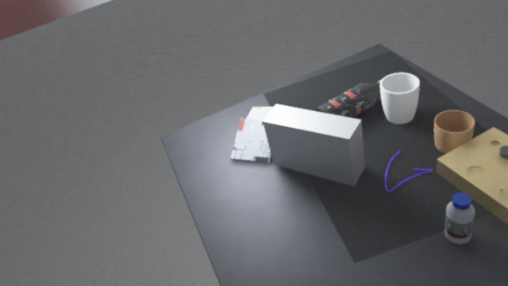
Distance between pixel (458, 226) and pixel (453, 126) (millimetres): 321 mm
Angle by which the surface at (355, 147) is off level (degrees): 90 degrees
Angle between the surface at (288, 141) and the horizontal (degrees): 90 degrees
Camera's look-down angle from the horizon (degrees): 39 degrees
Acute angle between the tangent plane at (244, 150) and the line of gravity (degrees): 67 degrees
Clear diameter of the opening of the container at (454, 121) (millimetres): 78 mm
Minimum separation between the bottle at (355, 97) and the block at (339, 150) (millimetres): 78 mm
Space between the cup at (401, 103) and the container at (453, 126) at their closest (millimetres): 74 mm
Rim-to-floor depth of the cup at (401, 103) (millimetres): 97 mm
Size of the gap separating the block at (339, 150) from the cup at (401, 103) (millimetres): 160 mm
